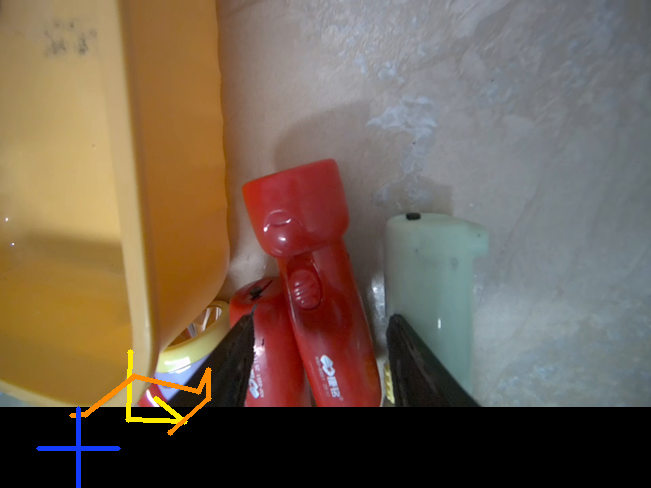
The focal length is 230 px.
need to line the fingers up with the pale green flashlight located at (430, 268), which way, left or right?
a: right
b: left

a

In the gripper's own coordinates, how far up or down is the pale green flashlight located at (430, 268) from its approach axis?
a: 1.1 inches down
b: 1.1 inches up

b

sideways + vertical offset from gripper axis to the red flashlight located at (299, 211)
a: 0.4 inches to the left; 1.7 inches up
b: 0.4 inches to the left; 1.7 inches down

a

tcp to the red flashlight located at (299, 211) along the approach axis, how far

0.7 inches

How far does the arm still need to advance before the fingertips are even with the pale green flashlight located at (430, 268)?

0.2 inches

